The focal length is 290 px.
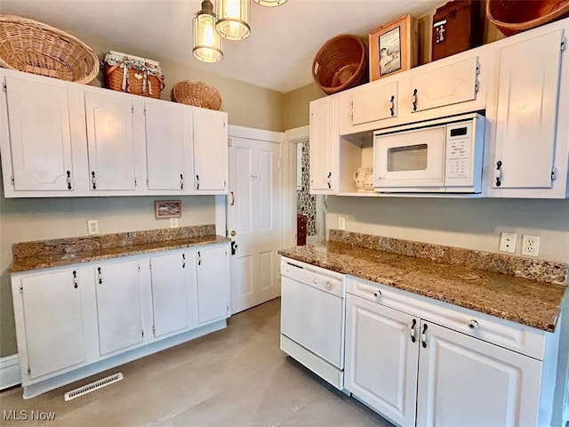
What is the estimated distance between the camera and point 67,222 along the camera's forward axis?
2340 millimetres

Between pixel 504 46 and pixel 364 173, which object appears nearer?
pixel 504 46

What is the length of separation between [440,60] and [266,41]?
1379mm

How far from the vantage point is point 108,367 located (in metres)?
2.36

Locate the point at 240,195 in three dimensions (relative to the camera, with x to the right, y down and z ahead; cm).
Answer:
(-51, -21, 333)

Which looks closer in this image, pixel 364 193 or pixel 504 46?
pixel 504 46

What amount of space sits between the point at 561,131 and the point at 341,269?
1323mm

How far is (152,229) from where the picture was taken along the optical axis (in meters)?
2.77

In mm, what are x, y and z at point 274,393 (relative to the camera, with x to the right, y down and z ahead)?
(-74, 1305, 2086)

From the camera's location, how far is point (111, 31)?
229 centimetres

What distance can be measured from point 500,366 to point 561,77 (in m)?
1.37

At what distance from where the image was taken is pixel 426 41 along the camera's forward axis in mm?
2076

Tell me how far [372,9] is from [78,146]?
2.34 m

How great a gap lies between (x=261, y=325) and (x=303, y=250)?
1.21 m

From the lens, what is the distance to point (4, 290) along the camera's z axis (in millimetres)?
2141

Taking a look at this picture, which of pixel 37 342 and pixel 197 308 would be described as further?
pixel 197 308

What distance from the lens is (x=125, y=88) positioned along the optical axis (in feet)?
7.70

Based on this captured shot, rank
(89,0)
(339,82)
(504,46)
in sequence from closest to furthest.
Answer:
(504,46) < (89,0) < (339,82)

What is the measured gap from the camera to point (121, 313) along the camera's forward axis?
2.31 meters

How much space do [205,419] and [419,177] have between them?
204 cm

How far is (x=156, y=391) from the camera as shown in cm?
209

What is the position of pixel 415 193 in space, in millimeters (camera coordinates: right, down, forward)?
(843, -129, 1850)

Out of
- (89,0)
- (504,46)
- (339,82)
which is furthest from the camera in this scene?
(339,82)
